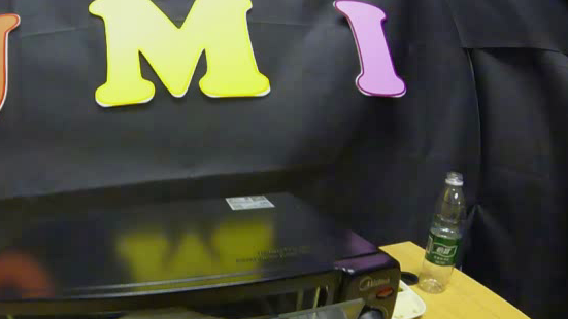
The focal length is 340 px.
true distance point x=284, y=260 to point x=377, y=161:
61.3 cm.
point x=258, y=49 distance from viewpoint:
65.7 cm.
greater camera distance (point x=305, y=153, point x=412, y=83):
Point x=412, y=83.
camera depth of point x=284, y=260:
22.1 cm.
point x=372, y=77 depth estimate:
76.1 cm.
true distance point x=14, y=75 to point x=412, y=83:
92.5 cm.
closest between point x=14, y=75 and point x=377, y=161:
Point x=14, y=75.
